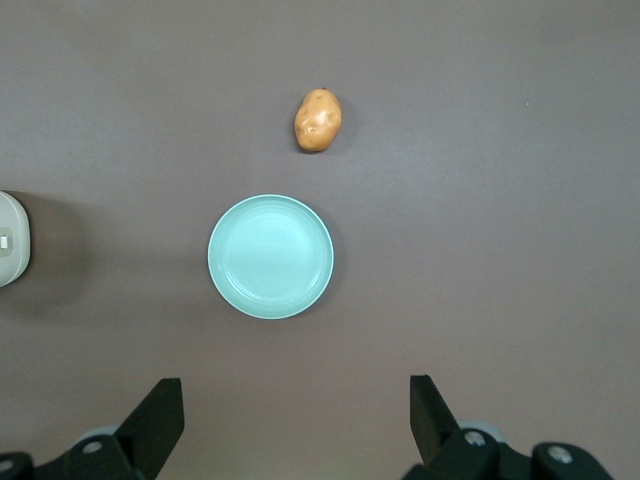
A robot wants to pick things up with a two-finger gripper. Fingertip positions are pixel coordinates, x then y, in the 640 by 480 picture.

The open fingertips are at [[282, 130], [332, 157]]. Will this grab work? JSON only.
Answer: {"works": false, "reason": "slips"}

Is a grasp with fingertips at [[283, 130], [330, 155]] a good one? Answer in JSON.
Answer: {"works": false, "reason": "slips"}

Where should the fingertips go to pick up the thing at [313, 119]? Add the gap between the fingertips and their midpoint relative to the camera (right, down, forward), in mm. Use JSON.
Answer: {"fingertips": [[293, 109], [343, 136]], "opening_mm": 87, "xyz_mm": [-9, -180, 588]}

